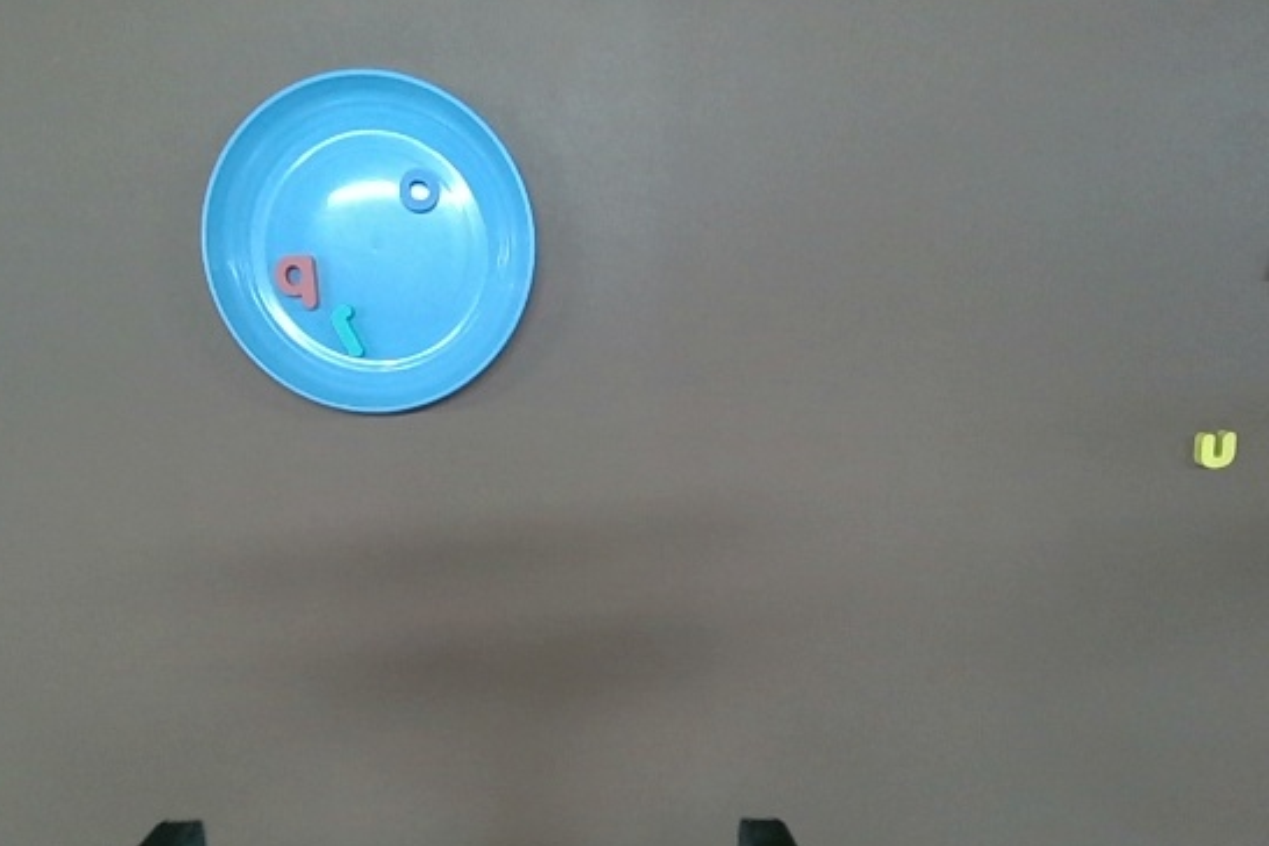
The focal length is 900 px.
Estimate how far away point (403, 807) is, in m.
0.64
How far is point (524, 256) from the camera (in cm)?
54.5
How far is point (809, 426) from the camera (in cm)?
59.2
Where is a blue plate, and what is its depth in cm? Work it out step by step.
Location: (456, 280)
Edge pixels: (369, 70), (369, 412)
Size in the image = 412 − 70 = 342 px
True size ≈ 19.9 cm
Distance from the camera = focal length × true size / size in the image = 900 × 19.9 / 342 = 52.4 cm
